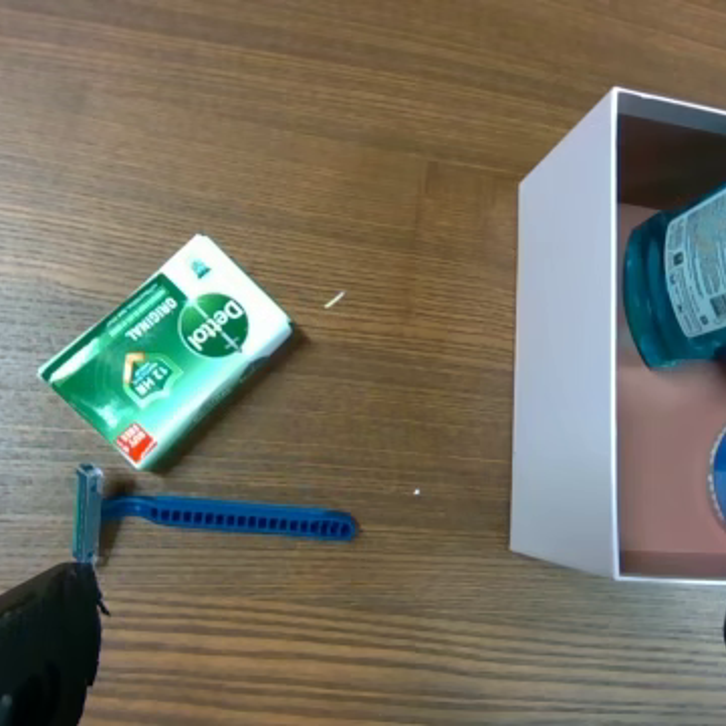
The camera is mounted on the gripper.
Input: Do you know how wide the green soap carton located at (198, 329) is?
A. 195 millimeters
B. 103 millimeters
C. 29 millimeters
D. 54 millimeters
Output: D. 54 millimeters
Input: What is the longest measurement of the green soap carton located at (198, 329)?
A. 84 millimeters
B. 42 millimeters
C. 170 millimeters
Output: A. 84 millimeters
